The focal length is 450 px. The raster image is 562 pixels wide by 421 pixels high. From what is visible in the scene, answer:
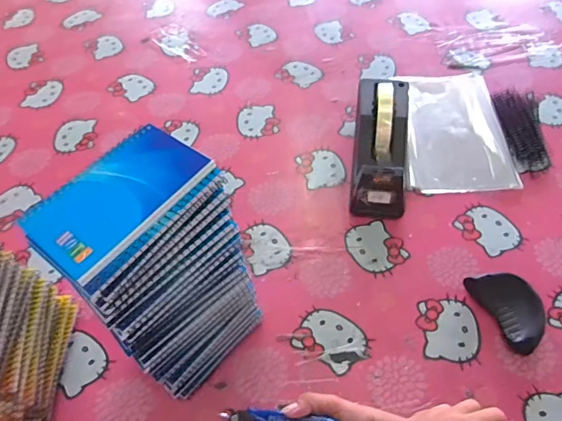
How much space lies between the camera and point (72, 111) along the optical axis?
823mm

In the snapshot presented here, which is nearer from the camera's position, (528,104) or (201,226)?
(201,226)

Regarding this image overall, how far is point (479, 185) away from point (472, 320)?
216 mm

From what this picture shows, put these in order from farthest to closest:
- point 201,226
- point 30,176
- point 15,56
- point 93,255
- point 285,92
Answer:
point 15,56 → point 285,92 → point 30,176 → point 201,226 → point 93,255

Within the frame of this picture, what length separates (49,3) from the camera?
1058 mm

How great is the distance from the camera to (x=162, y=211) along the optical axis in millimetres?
337

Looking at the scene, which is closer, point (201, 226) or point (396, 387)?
point (201, 226)

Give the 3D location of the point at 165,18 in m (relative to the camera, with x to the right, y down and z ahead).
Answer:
(-0.253, -0.426, 0.990)

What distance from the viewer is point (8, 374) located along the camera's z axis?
45.1 centimetres

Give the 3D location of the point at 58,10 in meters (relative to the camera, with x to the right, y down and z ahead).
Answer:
(-0.514, -0.462, 1.041)

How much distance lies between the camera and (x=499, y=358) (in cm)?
53.3

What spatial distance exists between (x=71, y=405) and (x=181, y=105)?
511 millimetres

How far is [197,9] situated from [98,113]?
0.35m

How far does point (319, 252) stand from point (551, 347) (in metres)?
0.30

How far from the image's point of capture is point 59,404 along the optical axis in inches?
21.20

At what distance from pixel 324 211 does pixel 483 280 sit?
0.768 ft

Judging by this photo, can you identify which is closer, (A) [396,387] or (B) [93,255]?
(B) [93,255]

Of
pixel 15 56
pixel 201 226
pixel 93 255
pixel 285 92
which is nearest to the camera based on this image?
pixel 93 255

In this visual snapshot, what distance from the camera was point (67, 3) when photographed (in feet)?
3.47

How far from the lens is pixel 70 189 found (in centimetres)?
35.3

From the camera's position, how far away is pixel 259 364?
548 mm

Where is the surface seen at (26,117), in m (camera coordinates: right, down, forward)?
(-0.464, -0.171, 0.827)

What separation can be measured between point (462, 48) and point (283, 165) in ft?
1.49
